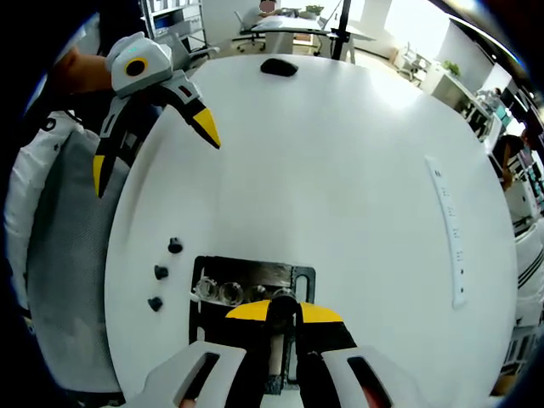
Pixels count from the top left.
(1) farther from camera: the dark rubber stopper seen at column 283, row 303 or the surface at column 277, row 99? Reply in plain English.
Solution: In this photo, of the dark rubber stopper seen at column 283, row 303 and the surface at column 277, row 99, the more distant one is the surface at column 277, row 99.
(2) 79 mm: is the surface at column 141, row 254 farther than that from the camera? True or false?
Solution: true
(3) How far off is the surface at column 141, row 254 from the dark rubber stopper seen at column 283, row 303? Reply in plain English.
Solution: The direct distance between the dark rubber stopper seen at column 283, row 303 and the surface at column 141, row 254 works out to 20.6 cm.
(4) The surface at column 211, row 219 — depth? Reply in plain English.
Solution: The surface at column 211, row 219 has a depth from the camera of 21.1 cm.
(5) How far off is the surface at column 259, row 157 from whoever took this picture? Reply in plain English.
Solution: The range from the camera to the surface at column 259, row 157 is 24.6 cm.
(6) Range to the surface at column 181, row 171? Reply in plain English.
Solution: The estimated depth of the surface at column 181, row 171 from the camera is 23.6 cm.
